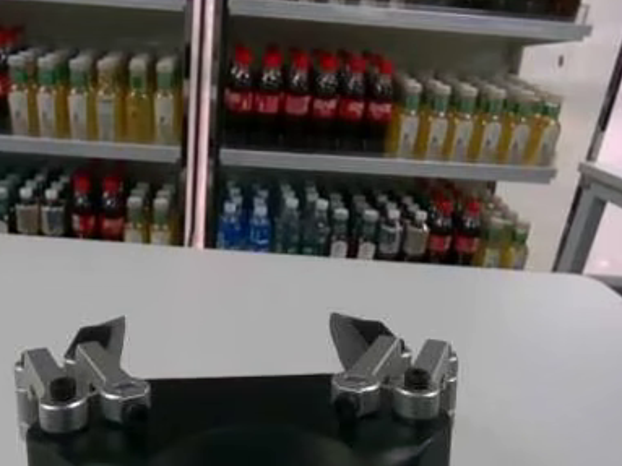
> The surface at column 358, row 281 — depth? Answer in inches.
It's roughly 22.2 inches from the lens.
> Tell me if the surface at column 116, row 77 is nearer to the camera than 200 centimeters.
yes
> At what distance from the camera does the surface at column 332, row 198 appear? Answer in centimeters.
Close to 155.8 centimeters.
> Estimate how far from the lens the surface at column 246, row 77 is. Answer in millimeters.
Estimated at 1316 millimeters.
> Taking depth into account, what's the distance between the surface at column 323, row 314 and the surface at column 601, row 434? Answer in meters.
Looks like 0.221 meters.
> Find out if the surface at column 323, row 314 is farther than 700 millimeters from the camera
no
